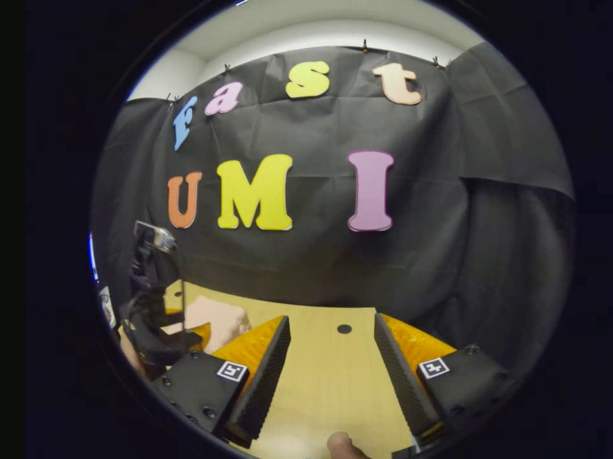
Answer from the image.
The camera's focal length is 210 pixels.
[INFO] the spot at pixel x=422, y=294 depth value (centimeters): 77.3
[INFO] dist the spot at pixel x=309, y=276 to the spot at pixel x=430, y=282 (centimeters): 52.9
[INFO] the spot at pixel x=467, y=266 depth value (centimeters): 70.7
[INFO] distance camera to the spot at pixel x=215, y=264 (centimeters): 92.1
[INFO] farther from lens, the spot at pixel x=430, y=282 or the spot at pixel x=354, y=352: spot at pixel x=430, y=282
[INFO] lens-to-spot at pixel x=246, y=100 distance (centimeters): 77.2
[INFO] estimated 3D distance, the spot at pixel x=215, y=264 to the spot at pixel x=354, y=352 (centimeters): 74.0
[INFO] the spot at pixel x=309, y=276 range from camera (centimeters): 84.2
